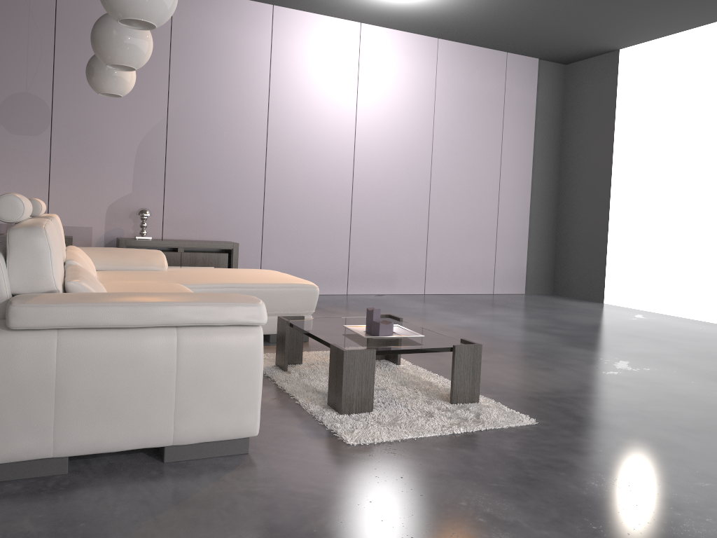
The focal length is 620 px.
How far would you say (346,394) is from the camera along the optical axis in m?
2.58

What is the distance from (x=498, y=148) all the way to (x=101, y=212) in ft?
15.2

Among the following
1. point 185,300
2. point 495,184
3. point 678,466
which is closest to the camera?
point 185,300

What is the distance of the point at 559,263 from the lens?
8.07m

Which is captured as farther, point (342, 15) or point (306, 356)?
point (342, 15)

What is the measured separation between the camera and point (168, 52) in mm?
5974

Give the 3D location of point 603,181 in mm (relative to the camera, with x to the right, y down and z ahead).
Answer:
(2946, -689, 7465)

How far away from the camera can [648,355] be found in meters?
4.29

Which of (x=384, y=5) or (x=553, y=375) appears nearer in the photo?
(x=553, y=375)

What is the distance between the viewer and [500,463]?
217cm

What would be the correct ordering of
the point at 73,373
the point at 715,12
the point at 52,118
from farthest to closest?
1. the point at 715,12
2. the point at 52,118
3. the point at 73,373

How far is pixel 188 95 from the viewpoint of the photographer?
6067 mm

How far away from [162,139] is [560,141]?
501cm

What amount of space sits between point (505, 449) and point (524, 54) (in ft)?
21.0

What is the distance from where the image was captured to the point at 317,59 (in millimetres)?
6618

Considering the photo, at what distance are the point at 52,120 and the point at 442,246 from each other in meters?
4.32

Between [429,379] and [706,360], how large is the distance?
222 centimetres

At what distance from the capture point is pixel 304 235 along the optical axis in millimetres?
6647

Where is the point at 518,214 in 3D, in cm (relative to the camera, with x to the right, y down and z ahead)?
(202, -31, 785)

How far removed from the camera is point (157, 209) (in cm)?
599

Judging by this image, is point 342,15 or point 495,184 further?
point 495,184

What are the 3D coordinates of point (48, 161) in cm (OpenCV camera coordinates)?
(-279, -69, 558)

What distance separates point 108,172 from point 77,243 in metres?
0.71
